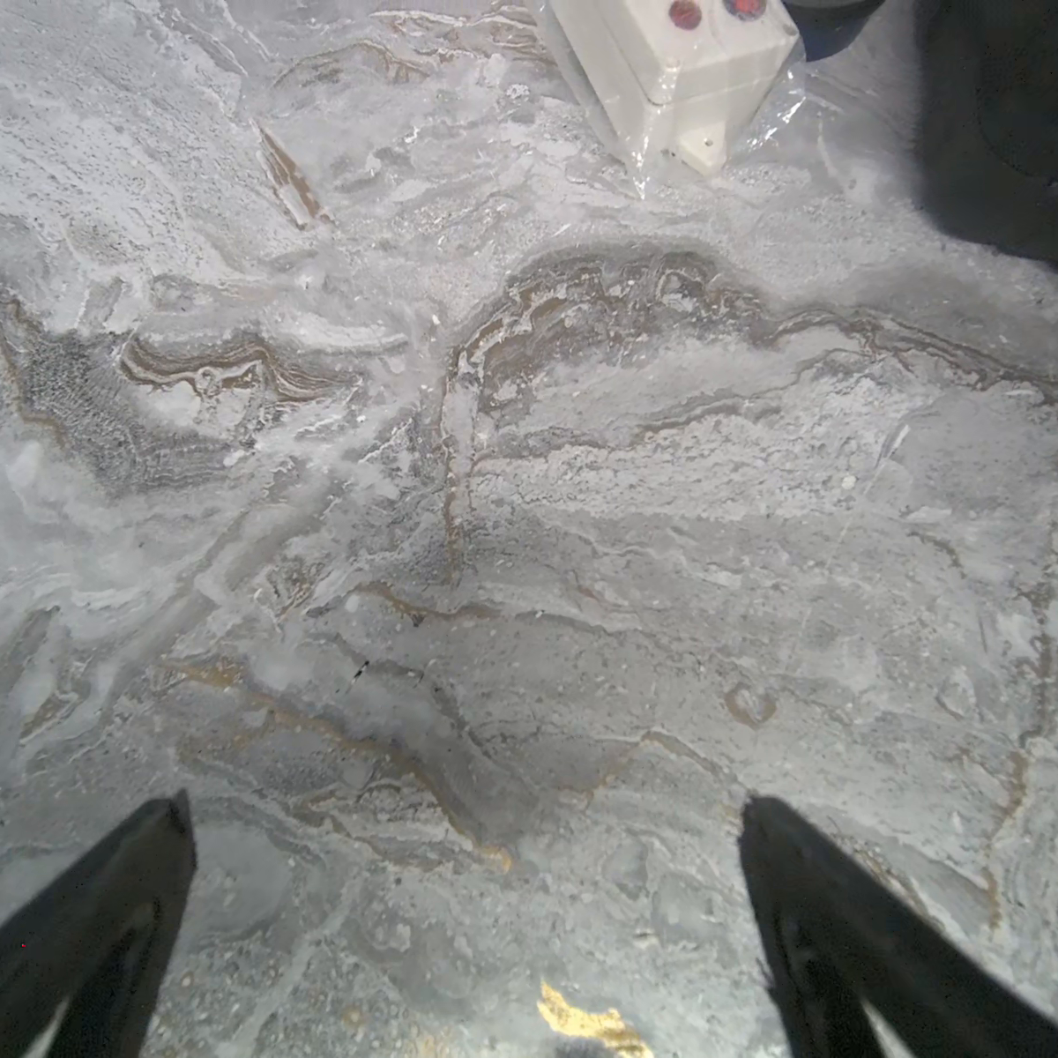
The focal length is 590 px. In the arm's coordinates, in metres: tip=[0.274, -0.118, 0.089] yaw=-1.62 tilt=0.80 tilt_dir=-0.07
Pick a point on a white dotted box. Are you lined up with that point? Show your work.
White dotted box: pixel (674, 73)
Going straight down, the gripper lands at: (460, 783)
Gap right in the picture ≈ 0.073 m
Gap up in the picture ≈ 0.209 m
Picture right, in the arm's axes = (cos(yaw), sin(yaw)) = (cos(-1.62), sin(-1.62)) = (-0.049, -0.999)
Picture up, in the arm's axes = (-sin(yaw), cos(yaw)) = (0.999, -0.049)
Move = gap right × picture right + gap up × picture up = 0.073 × (-0.049, -0.999) + 0.209 × (0.999, -0.049) = (0.205, -0.083) m
Goal = tip + move = (0.274, -0.118) + (0.205, -0.083) = (0.479, -0.201) m
Length of the move = √(0.205² + (-0.083)²) = 0.221 m
Lined up (within 0.02 m)? 0.221 ≥ 0.02, so no
